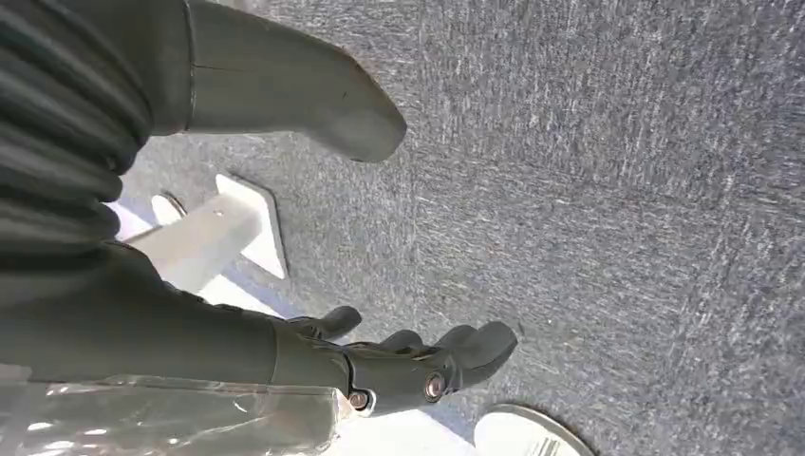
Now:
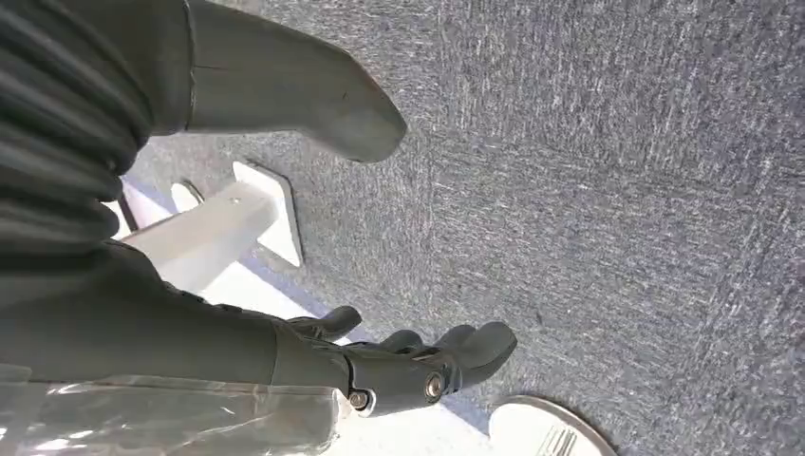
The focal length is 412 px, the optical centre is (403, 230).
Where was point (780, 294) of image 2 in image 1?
[746, 303]
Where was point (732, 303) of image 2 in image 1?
[702, 312]
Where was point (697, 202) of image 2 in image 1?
[667, 217]
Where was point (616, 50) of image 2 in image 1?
[588, 73]
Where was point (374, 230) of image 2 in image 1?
[359, 243]
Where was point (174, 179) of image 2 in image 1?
[154, 191]
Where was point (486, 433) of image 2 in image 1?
[471, 442]
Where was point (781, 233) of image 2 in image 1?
[744, 245]
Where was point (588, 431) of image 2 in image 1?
[570, 438]
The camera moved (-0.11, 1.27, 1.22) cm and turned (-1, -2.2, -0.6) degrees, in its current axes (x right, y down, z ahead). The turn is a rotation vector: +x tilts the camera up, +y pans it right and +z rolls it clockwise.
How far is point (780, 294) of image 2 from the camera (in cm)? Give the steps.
In image 1: (746, 303)
Lens distortion: small
With the camera's turn undone = (746, 303) rotated by (1, 2.2, 0.6) degrees = (772, 302)
Parallax in x = 772 - 780 = -8 px, too small to triangulate
Depth by eye ~ 51.6 cm
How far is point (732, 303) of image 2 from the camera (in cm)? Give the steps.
In image 1: (702, 312)
Lens distortion: small
With the camera's turn undone = (702, 312) rotated by (1, 2.2, 0.6) degrees = (725, 310)
Parallax in x = 725 - 732 = -7 px, too small to triangulate
Depth by eye ~ 55.5 cm
